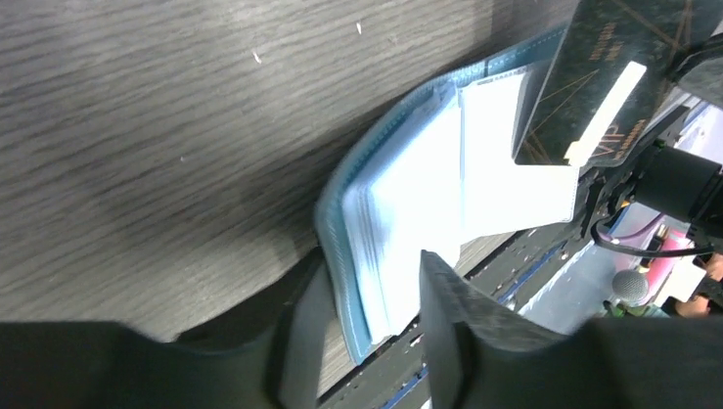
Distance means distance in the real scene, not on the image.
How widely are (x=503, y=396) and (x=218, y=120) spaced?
0.310 feet

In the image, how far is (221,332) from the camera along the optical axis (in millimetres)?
76

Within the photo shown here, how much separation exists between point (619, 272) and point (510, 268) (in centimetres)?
45.8

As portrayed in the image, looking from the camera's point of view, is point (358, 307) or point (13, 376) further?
point (358, 307)

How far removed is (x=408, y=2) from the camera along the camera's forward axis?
135mm

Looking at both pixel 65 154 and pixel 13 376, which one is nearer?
pixel 13 376

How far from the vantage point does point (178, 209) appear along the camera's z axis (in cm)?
11.8

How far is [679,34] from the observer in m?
0.144

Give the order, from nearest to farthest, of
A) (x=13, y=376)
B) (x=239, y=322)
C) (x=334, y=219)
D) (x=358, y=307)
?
(x=13, y=376) → (x=239, y=322) → (x=334, y=219) → (x=358, y=307)

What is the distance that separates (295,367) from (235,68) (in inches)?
2.93

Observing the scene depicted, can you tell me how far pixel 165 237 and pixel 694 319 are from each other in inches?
4.67

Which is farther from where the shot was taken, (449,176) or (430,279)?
(449,176)

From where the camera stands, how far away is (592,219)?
388mm

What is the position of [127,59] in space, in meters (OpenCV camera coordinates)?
(-0.051, -0.032, 0.093)

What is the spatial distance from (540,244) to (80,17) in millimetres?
331

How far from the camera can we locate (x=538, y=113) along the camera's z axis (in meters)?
0.171

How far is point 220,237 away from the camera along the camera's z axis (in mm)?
131

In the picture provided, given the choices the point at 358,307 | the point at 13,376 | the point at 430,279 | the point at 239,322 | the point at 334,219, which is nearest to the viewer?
the point at 13,376

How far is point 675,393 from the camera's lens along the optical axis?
0.030 meters

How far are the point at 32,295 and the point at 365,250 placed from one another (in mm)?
90

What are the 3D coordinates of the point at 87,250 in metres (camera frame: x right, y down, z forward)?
(-0.068, 0.012, 0.107)

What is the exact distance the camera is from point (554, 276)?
1.332ft

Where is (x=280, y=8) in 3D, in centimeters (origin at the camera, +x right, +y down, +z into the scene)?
(-2.1, -5.1, 10.9)
